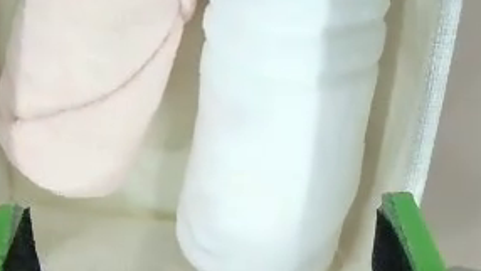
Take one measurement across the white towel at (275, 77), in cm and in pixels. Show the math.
Actual span: about 7.7 cm
Edge pixels: (201, 68), (374, 90)
Apparent span = sqrt((374 - 201)^2 + (90 - 68)^2) = 174 px
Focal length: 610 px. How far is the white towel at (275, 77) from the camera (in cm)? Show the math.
Distance from the camera = focal length * actual span / apparent span = 610 * 7.7 / 174 = 27.0 cm
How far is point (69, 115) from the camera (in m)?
0.266
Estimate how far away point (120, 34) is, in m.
0.258
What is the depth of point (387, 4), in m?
0.254
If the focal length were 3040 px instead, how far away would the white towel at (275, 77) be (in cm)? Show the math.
Distance from the camera = focal length * actual span / apparent span = 3040 * 7.7 / 174 = 134.5 cm
